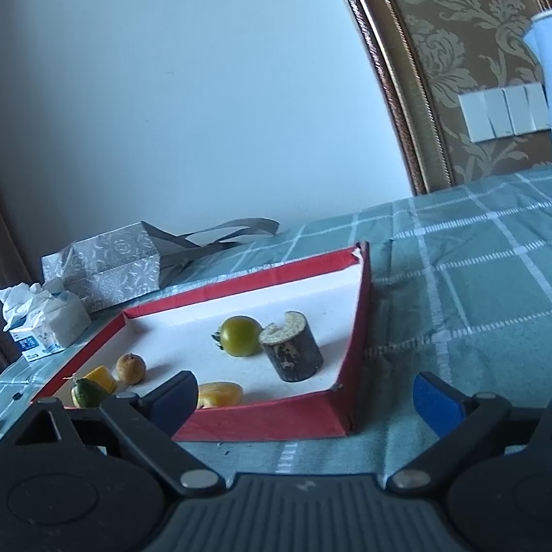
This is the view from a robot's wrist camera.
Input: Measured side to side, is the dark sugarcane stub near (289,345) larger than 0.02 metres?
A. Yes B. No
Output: A
